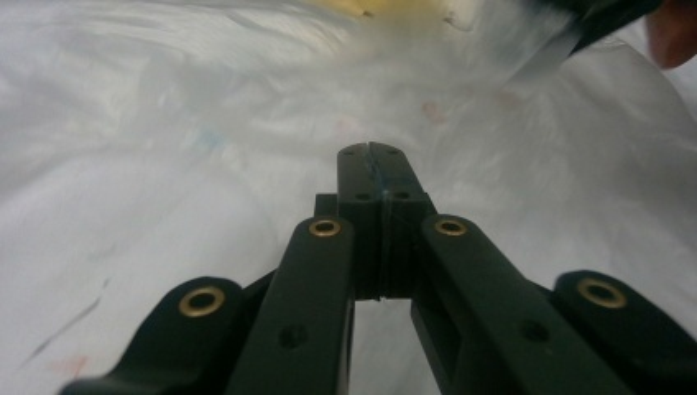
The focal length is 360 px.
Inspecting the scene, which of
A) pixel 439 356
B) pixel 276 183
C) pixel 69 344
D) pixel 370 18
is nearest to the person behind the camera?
pixel 439 356

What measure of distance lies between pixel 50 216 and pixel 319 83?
0.130 meters

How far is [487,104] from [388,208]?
129 millimetres

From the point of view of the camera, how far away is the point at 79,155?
154mm

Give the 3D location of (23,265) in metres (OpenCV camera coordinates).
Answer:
(-0.116, 0.024, 0.126)

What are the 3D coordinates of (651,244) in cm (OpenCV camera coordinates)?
(12.3, 1.9, 14.4)

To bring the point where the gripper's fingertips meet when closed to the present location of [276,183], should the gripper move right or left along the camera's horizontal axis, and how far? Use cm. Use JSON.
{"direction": "left", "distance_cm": 3.5}

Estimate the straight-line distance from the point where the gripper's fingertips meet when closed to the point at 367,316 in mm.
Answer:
48

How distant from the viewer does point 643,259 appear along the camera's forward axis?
140 mm

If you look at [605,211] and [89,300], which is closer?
[89,300]

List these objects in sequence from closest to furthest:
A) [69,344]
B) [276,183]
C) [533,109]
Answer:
1. [69,344]
2. [276,183]
3. [533,109]

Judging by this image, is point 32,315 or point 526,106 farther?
point 526,106

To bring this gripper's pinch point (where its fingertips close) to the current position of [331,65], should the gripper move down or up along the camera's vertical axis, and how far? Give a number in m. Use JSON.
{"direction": "up", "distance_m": 0.067}

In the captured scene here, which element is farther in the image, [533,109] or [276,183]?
[533,109]

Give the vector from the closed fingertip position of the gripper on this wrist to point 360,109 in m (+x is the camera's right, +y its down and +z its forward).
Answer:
(0.001, -0.039, 0.069)

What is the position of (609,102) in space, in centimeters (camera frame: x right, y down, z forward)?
(13.6, -5.0, 18.6)

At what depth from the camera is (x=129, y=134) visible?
162mm

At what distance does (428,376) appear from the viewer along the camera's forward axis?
113 millimetres

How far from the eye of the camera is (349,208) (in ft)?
0.267

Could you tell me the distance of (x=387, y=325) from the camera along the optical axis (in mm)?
121

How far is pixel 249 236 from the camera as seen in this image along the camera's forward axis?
0.450ft

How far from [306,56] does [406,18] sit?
71 millimetres

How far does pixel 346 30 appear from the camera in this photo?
0.696ft

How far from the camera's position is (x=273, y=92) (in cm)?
18.1

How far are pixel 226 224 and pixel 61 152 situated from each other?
0.085 metres

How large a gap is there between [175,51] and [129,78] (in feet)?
0.094

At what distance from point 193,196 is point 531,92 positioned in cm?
17.5
